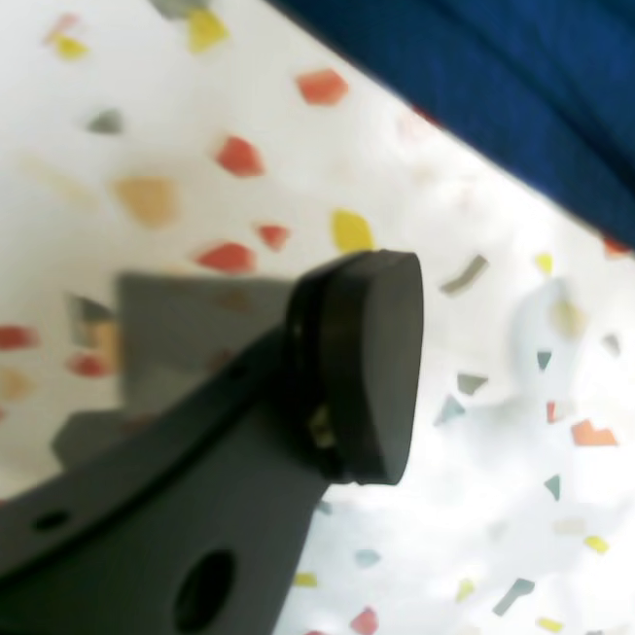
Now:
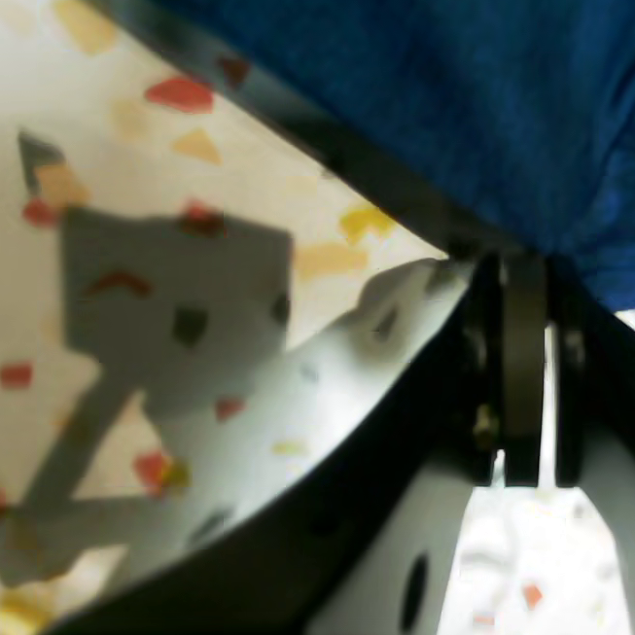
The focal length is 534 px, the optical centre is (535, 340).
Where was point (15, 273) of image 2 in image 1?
[53, 419]
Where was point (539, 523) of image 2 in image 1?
out of view
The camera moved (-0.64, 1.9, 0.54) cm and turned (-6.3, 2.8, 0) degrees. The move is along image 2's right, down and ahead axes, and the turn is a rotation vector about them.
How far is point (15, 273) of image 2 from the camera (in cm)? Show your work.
In image 1: (53, 419)
Lens distortion: too large to triangulate
Depth by eye ~ 11.0 cm
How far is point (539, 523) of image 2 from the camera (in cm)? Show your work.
In image 1: out of view, so can't triangulate
Depth by eye ~ 17.6 cm
